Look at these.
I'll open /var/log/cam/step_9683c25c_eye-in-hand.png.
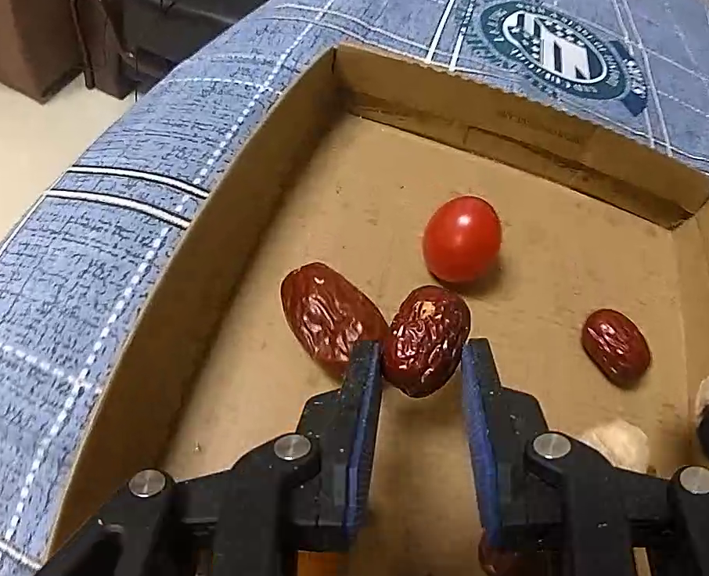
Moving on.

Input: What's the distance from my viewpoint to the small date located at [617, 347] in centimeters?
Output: 16.0 centimeters.
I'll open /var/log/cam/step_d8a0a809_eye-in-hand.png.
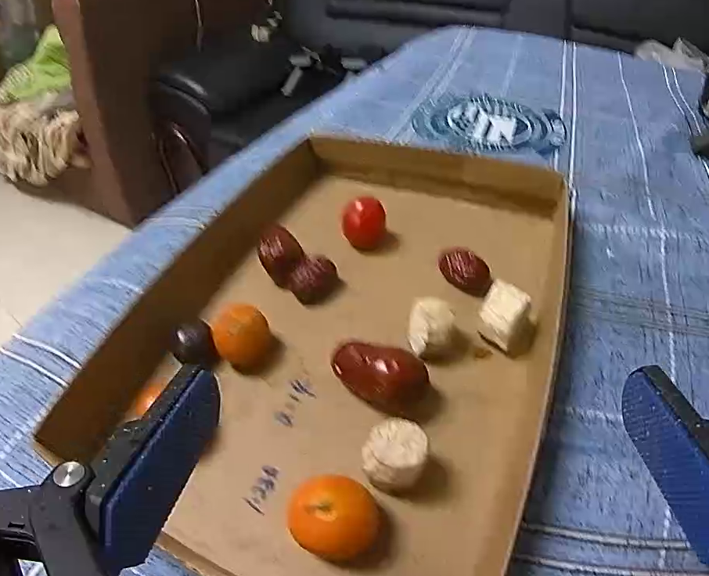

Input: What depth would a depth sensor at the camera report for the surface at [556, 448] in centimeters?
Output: 20.6 centimeters.
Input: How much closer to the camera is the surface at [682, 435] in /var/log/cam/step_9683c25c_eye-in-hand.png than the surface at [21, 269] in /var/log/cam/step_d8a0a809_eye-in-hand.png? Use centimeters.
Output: 136.5 centimeters.
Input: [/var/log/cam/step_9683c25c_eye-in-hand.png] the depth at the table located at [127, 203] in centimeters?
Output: 17.3 centimeters.
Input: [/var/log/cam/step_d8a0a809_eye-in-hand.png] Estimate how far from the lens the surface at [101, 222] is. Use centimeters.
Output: 166.8 centimeters.
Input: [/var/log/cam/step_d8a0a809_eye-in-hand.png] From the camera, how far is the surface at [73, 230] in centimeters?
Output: 165.9 centimeters.
